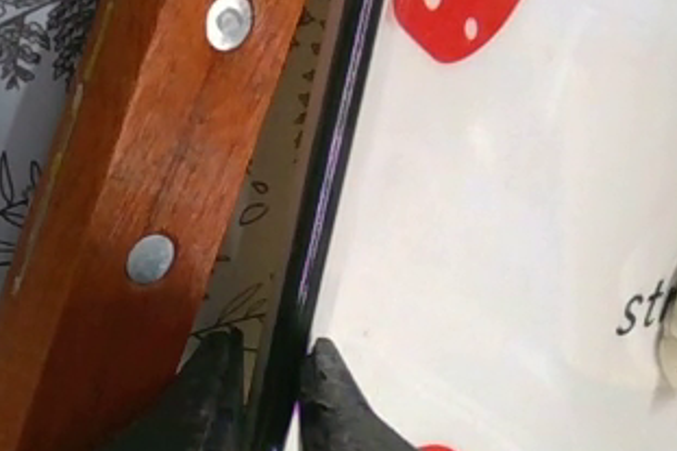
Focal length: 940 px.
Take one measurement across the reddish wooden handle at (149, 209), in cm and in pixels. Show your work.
True size ≈ 2.5 cm
Endpoints: (47, 174), (224, 236)
Apparent size = √((224 − 47)² + (236 − 174)²) = 188 px
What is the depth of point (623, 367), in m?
0.249
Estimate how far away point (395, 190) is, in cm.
16.3
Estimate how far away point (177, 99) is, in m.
0.112
